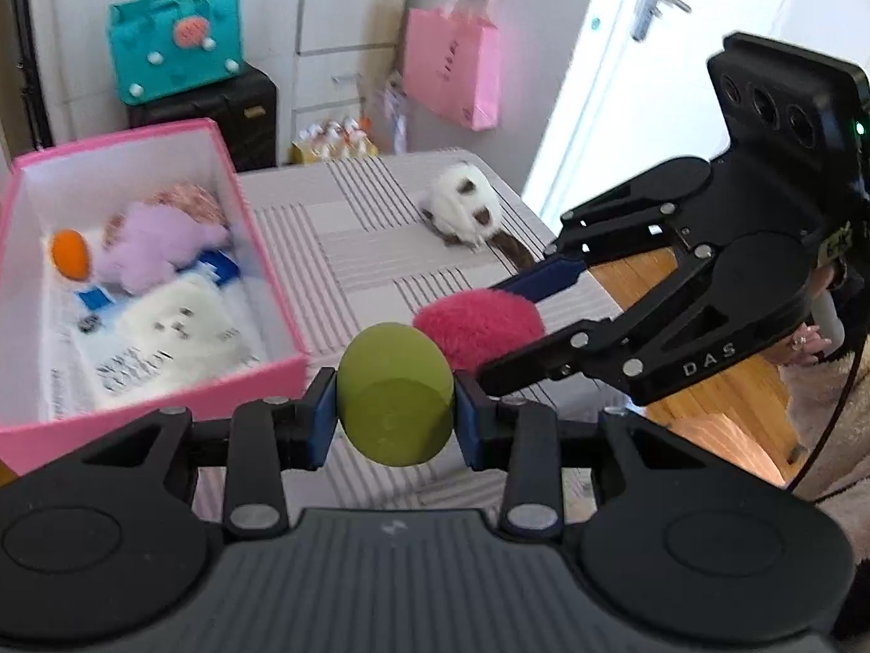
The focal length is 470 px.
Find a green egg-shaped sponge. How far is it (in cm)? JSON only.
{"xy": [396, 383], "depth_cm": 12.9}
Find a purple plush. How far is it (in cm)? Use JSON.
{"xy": [160, 241], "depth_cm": 36.4}
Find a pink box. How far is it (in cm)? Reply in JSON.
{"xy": [69, 186], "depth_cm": 37.5}
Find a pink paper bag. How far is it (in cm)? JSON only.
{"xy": [452, 52], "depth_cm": 107.8}
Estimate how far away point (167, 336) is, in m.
0.326
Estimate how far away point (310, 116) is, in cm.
139.2
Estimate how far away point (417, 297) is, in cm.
44.6
